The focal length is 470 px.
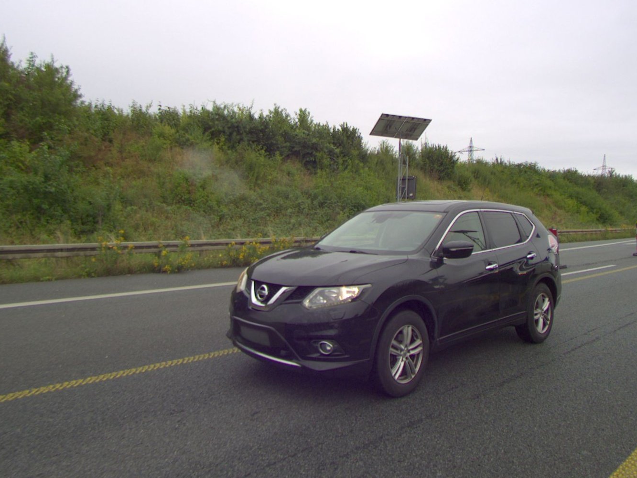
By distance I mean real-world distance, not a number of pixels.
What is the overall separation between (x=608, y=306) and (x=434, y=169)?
3271 centimetres

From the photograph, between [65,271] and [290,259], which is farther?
[65,271]

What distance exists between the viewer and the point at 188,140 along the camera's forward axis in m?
23.5

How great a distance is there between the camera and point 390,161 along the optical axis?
33.5 m

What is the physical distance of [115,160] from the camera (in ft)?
62.3

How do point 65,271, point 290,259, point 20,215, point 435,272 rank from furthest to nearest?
point 20,215 → point 65,271 → point 290,259 → point 435,272

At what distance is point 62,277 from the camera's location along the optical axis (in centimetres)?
1082

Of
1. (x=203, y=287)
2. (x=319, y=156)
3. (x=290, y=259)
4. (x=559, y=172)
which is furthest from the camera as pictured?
(x=559, y=172)

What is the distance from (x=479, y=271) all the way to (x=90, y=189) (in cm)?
1599

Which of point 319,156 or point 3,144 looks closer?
point 3,144

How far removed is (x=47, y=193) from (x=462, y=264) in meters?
14.1

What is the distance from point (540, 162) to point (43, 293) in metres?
56.3

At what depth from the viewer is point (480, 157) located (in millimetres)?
50179

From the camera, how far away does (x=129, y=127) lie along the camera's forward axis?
73.8 feet

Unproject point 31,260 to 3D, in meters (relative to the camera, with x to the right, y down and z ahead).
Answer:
(-6.79, 0.50, 10.94)

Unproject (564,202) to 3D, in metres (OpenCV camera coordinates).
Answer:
(24.94, -3.60, 49.34)

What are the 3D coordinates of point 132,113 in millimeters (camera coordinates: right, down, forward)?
(-9045, -5881, 22391)

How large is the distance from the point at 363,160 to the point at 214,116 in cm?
1198

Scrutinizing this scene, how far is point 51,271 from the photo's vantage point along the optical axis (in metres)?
10.8

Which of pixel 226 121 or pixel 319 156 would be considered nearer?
pixel 226 121

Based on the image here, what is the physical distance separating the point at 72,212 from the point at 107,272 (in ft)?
15.2

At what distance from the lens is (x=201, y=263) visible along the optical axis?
13.3 meters

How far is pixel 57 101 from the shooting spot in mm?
17853
